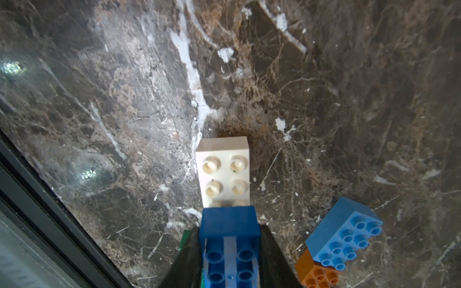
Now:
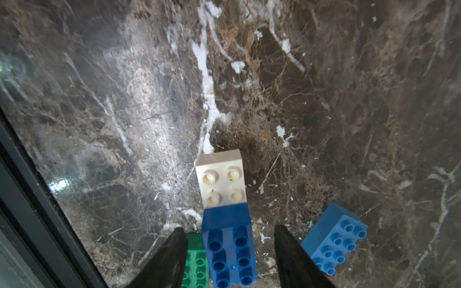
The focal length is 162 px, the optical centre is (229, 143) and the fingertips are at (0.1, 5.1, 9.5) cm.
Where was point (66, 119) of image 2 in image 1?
[56, 128]
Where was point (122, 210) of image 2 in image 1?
[125, 211]
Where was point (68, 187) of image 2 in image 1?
[72, 192]
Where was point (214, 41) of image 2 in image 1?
[195, 27]
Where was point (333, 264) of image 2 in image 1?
[343, 259]
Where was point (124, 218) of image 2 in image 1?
[128, 218]
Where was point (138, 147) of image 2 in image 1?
[131, 150]
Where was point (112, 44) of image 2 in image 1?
[86, 44]
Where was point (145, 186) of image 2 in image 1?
[143, 188]
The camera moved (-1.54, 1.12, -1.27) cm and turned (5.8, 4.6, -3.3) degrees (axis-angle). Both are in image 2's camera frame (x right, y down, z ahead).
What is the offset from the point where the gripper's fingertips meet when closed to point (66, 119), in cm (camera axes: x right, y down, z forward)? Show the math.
Same point in image 1: (56, 128)
Lens distortion: small
Without the rotation = (56, 128) rotated by (-5.8, -4.6, 3.3) degrees = (28, 133)
Parallax in x = 28 - 66 = -38 px
Pixels from centre = 28 - 229 = -201 px
Depth = (focal length × move right - pixels from centre × move ahead) / parallax = (162 × (-1.54) - (-201) × (-1.27)) / (-38) = (-249.48 - 255.27) / (-38) = -504.75 / (-38) = 13.3 cm
Right of the camera = (x - centre x) × depth / focal length = (66 - 229) × 13.3 / 162 = -13.4 cm
Down from the camera = (y - centre y) × depth / focal length = (119 - 143) × 13.3 / 162 = -2.0 cm
From the fingertips = (right, down, depth) - fingertips = (-13.4, -2.0, 13.3) - (0.1, 5.1, 9.5) = (-13.5, -7.1, 3.8) cm
Between the fingers? no
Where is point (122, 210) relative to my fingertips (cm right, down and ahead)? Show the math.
Same point in image 1: (125, 211)
Lens distortion: small
Without the rotation = (125, 211) rotated by (-5.8, -4.6, 3.3) degrees = (95, 229)
Parallax in x = 95 - 122 = -27 px
Pixels from centre = 95 - 229 = -134 px
Depth = (focal length × move right - pixels from centre × move ahead) / parallax = (162 × (-1.54) - (-134) × (-1.27)) / (-27) = (-249.48 - 170.18) / (-27) = -419.66 / (-27) = 15.5 cm
Right of the camera ≈ -10.3 cm
Down from the camera ≈ 5.9 cm
From the fingertips = (right, down, depth) - fingertips = (-10.3, 5.9, 15.5) - (0.1, 5.1, 9.5) = (-10.4, 0.8, 6.0) cm
Between the fingers? no
